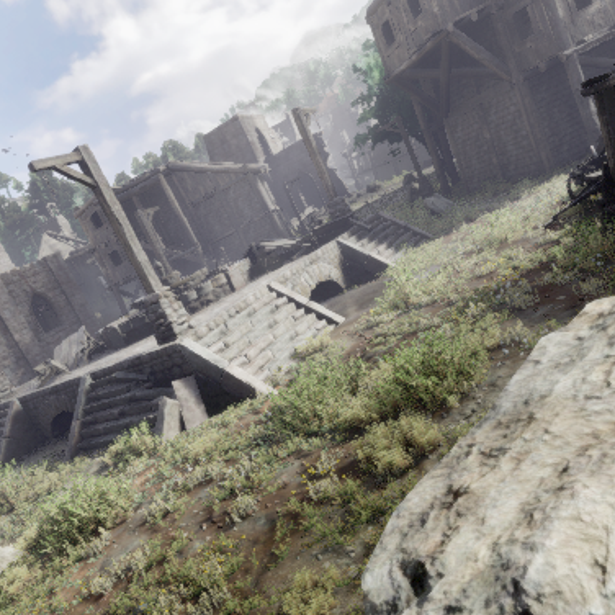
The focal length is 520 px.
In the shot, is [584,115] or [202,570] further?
[584,115]

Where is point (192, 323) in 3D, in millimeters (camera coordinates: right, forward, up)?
(-2814, 12420, -413)

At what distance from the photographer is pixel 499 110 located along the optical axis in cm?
2303

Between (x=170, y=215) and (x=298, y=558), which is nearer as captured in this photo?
(x=298, y=558)

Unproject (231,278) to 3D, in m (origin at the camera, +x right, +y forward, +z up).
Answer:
(-2.58, 17.30, 0.89)

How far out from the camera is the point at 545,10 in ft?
64.2

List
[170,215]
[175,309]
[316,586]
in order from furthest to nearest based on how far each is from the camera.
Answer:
1. [170,215]
2. [175,309]
3. [316,586]

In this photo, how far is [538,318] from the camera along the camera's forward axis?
27.1 feet

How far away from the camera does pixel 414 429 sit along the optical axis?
240 inches

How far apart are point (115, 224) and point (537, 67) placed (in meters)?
17.7

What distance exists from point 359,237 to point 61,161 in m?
10.3

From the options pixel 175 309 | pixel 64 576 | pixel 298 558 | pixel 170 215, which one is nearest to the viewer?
pixel 298 558

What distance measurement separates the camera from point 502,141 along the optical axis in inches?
929

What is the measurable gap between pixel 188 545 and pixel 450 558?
17.3ft

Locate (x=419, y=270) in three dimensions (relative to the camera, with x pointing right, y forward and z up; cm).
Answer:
(315, 1537, 99)

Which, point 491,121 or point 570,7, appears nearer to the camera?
point 570,7

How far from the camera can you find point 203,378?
11.2 metres

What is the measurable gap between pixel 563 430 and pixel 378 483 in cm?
393

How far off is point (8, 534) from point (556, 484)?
34.6ft

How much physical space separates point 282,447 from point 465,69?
2027cm

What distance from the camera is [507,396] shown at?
2.69 meters

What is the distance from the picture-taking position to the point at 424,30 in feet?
71.7

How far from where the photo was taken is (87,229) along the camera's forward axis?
35.8 meters
